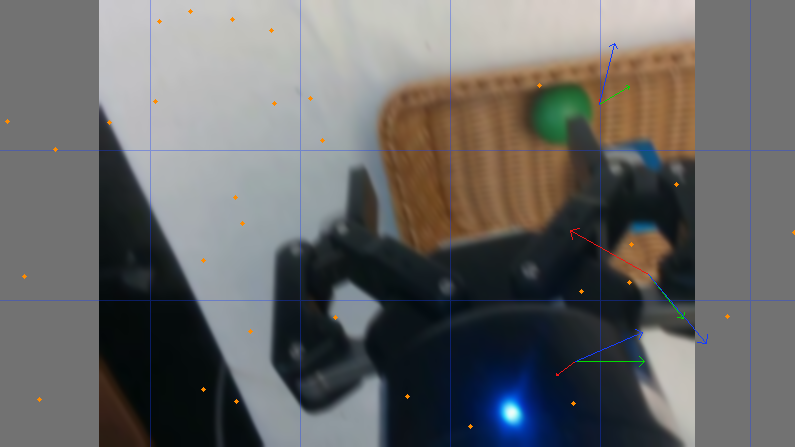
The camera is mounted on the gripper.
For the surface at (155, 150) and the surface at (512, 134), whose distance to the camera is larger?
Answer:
surface at (155, 150)
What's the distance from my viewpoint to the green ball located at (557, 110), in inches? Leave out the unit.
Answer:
15.4
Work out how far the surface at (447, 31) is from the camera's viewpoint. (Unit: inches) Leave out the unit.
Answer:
16.7
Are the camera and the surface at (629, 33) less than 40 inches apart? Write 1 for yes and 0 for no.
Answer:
1
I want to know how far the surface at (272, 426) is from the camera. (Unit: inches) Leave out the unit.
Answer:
28.3
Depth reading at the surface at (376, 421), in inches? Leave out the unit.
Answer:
27.1
